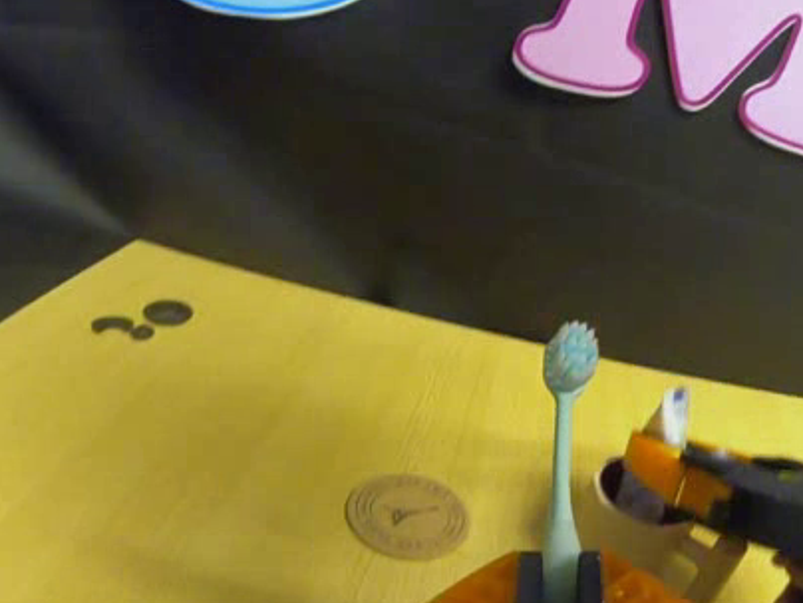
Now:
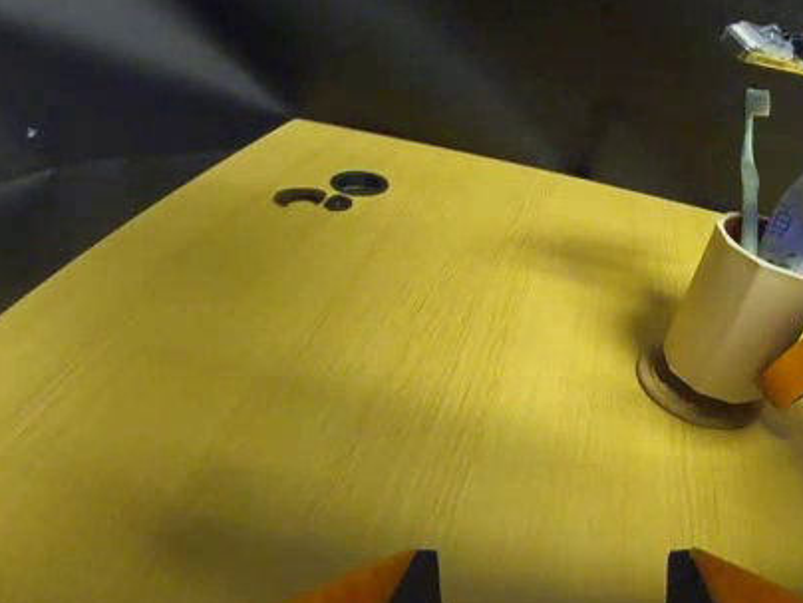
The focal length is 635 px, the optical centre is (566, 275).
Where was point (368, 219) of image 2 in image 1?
[168, 350]
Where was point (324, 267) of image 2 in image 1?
[109, 392]
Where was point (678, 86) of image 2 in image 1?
[452, 222]
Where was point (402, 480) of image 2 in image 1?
[116, 576]
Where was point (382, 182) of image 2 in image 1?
[188, 311]
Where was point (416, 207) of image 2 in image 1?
[209, 340]
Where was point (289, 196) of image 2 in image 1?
[104, 323]
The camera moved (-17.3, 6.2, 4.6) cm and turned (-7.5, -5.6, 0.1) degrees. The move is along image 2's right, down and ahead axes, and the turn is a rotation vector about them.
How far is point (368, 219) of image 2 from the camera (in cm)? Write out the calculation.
In image 1: (168, 350)
Lens distortion: too large to triangulate
Depth by eye ≈ 51.9 cm
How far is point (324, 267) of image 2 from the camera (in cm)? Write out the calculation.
In image 1: (109, 392)
Lens distortion: too large to triangulate
Depth by eye ≈ 44.1 cm
